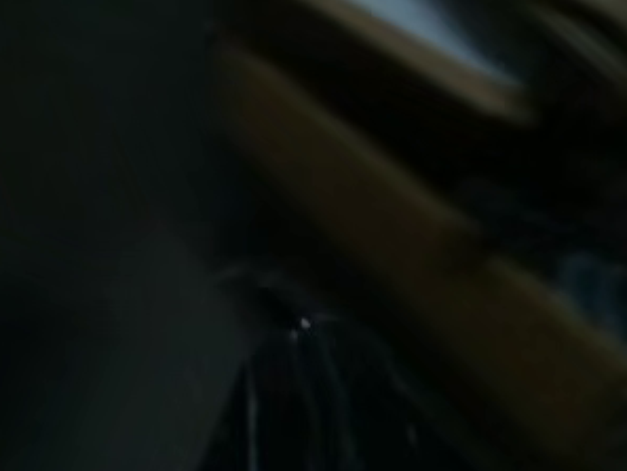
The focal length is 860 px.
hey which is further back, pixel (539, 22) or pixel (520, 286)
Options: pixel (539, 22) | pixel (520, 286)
pixel (520, 286)
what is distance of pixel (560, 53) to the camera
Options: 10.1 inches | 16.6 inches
16.6 inches
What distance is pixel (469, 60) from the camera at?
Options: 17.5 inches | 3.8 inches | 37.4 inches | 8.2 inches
17.5 inches
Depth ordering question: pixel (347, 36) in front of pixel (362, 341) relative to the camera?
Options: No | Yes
No
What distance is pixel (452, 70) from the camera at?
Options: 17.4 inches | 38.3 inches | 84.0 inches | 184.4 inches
17.4 inches
